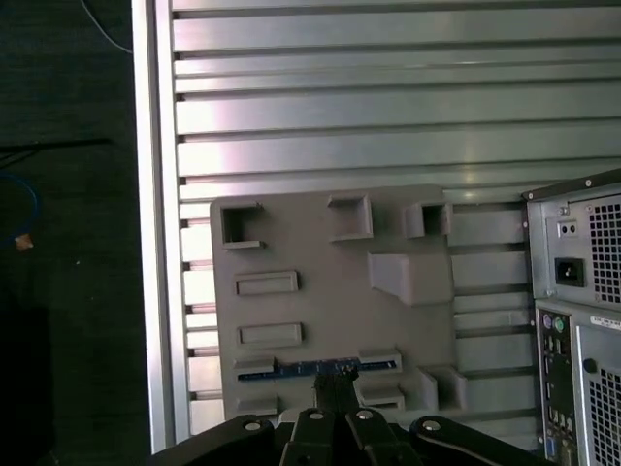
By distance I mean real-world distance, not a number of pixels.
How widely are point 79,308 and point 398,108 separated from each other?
3.767 feet

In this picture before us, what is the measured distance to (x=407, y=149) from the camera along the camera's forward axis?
1.194 feet

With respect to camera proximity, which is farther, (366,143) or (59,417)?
(59,417)

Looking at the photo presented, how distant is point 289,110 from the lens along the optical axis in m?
0.36

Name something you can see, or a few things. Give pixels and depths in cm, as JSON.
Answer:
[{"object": "gray holder", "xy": [320, 243], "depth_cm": 35.2}, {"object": "worktop", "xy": [388, 96], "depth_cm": 36.5}]

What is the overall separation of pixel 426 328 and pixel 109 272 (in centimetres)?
106.5

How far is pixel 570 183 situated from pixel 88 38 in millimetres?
1387

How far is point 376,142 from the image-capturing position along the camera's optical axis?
1.191 ft

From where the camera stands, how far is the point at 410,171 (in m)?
0.36

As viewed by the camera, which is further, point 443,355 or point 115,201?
point 115,201

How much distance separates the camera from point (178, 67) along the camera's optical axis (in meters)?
0.36

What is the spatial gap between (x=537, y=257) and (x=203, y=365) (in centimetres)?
32.5

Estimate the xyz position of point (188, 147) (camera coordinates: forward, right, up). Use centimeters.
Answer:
(35.8, -11.2, 8.5)

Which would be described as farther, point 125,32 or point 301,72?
point 125,32

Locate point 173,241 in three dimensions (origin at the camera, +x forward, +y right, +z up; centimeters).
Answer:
(35.4, -12.5, -0.3)

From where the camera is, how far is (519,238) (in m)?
0.37

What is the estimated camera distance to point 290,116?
1.185 ft

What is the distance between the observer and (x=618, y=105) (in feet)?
1.23
